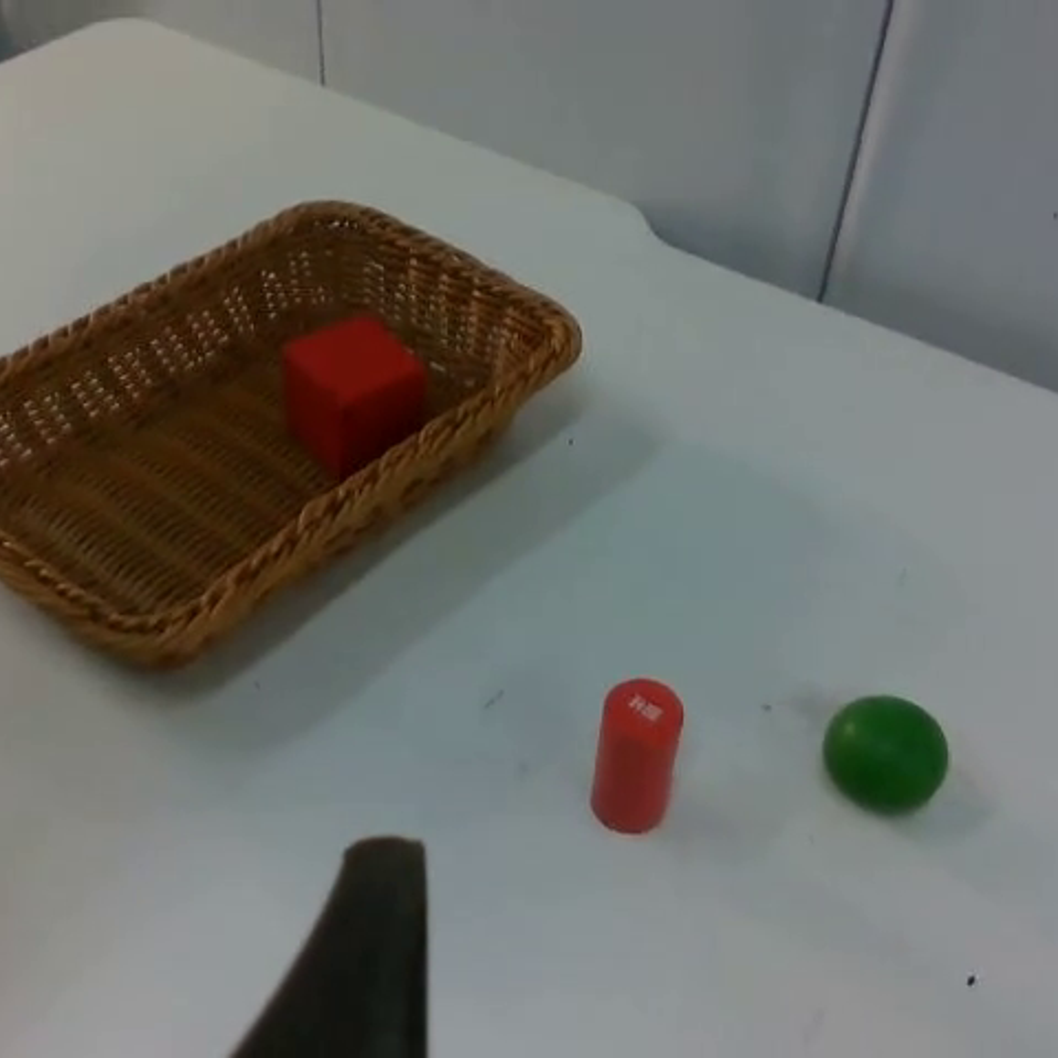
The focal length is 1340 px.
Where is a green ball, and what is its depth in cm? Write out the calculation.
Location: (887, 752)
Edge pixels: (859, 806), (911, 701)
Size in the image = √((911 - 859)² + (806 - 701)²) = 117 px
Physical size ≈ 4.3 cm
Depth = focal length · physical size / size in the image = 1340 · 4.3 / 117 = 49.2 cm
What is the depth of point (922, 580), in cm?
60.3
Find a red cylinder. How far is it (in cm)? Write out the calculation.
Location: (638, 757)
Edge pixels: (595, 749), (675, 762)
Size in the image = √((675 - 595)² + (762 - 749)²) = 81 px
Physical size ≈ 2.9 cm
Depth = focal length · physical size / size in the image = 1340 · 2.9 / 81 = 48.0 cm
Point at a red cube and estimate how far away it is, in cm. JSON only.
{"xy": [353, 391], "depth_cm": 59.7}
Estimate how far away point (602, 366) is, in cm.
72.1
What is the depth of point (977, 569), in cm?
60.7
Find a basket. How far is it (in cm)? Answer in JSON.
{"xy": [139, 620], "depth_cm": 50.8}
